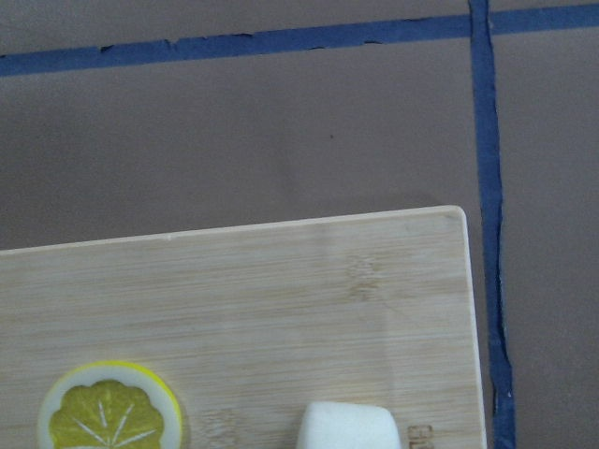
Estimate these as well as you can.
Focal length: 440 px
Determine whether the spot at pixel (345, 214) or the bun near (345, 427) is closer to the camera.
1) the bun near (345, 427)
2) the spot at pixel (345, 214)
1)

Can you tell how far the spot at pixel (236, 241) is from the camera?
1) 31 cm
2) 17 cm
2)

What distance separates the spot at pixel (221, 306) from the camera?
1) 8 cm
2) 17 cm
2)

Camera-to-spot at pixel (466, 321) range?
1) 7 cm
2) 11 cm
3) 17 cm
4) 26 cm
3)

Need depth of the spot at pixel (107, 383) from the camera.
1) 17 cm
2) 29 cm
1)

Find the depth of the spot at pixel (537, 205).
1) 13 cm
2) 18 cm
2)

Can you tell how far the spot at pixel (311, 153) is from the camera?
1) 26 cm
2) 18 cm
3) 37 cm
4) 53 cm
2)

